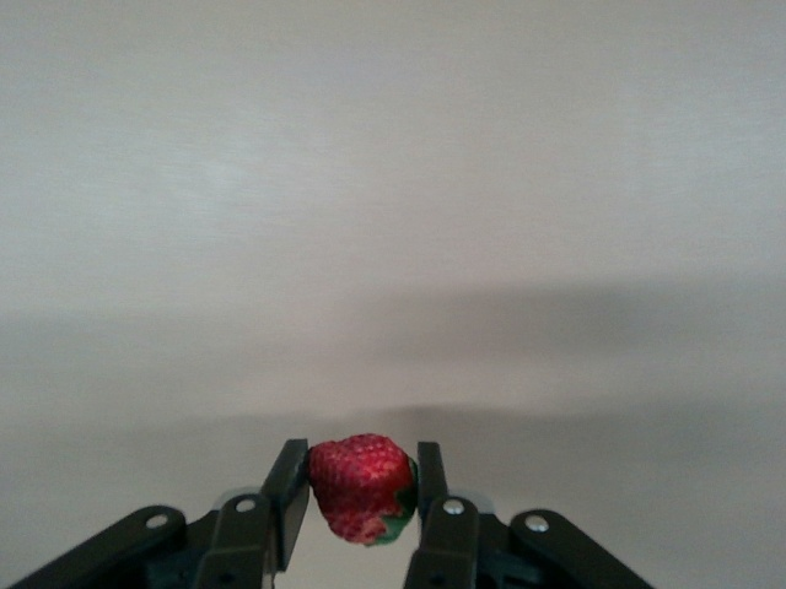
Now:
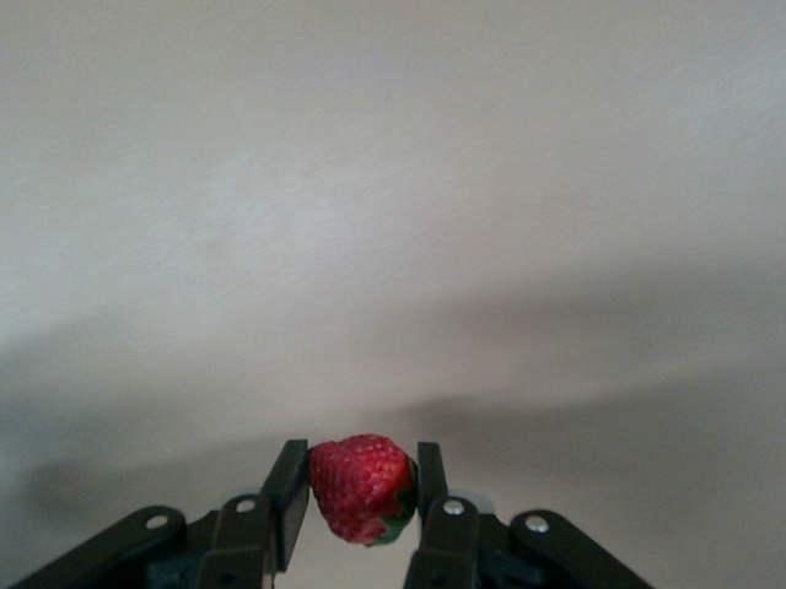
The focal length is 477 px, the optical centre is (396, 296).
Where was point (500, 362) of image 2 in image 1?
[131, 403]
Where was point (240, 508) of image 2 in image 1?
on the gripper
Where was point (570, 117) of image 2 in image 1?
[220, 181]
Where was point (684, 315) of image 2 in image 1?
[303, 390]
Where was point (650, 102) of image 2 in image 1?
[295, 182]
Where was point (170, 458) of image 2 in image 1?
out of view
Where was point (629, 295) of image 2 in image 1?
[256, 362]
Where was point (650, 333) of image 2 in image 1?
[271, 401]
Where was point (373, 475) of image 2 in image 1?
moved
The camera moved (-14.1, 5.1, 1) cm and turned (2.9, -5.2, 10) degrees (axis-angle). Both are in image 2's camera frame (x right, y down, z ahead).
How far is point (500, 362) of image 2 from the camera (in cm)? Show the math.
In image 1: (131, 403)
Lens distortion: small
Without the rotation = (131, 403) rotated by (-2.9, 5.2, -10) degrees = (205, 463)
Disparity in x = 205 - 500 = -295 px
Pixels from centre = 205 - 396 = -191 px
Depth = (focal length × move right - pixels from centre × move ahead) / disparity = (477 × (-14.1) - (-191) × 1) / (-295) = (-6725.7 - (-191)) / (-295) = -6534.7 / (-295) = 22.2 cm
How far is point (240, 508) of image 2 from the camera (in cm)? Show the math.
In image 1: it moves with the camera, so can't triangulate
Depth ≈ 11.5 cm
